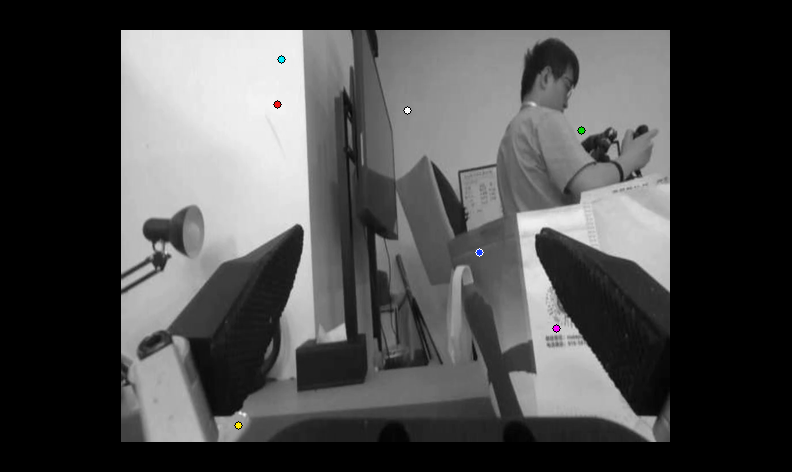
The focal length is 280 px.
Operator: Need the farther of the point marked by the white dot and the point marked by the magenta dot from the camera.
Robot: point marked by the white dot
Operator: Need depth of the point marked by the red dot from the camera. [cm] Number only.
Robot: 101.0
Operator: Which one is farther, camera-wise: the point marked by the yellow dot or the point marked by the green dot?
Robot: point marked by the green dot
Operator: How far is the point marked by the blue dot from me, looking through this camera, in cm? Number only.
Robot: 42.4
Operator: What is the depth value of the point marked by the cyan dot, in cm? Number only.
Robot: 101.9
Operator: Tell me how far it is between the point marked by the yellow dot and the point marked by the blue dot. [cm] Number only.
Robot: 44.6
